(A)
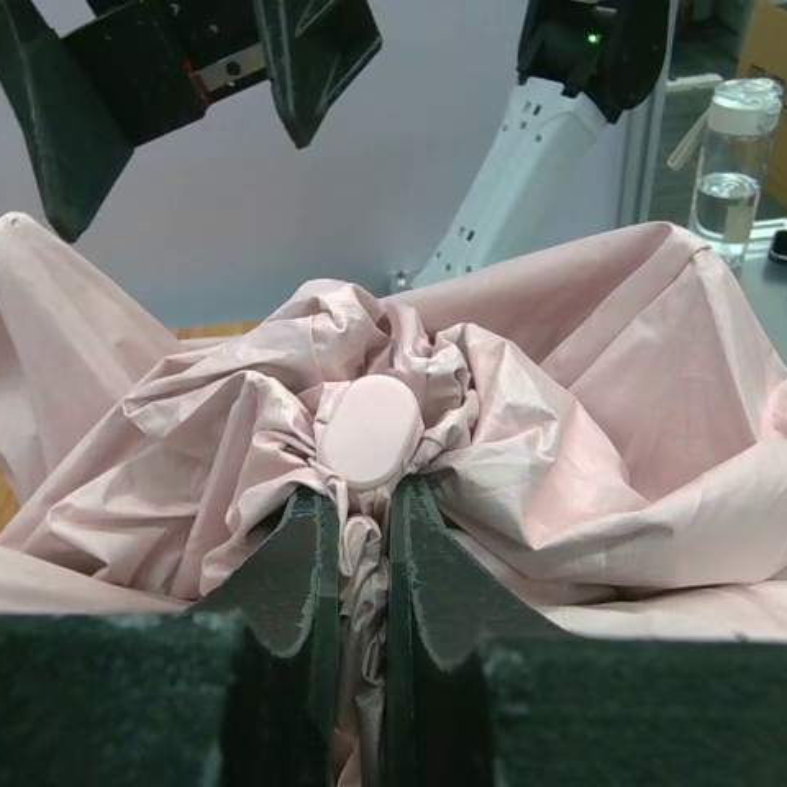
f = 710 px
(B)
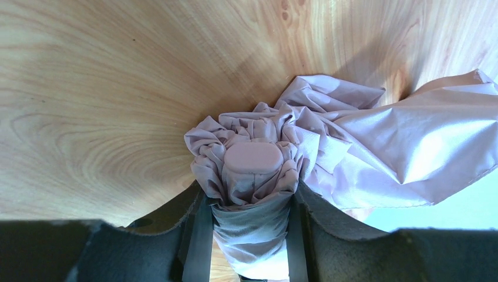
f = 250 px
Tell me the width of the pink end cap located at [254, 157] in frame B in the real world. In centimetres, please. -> 1.4 centimetres
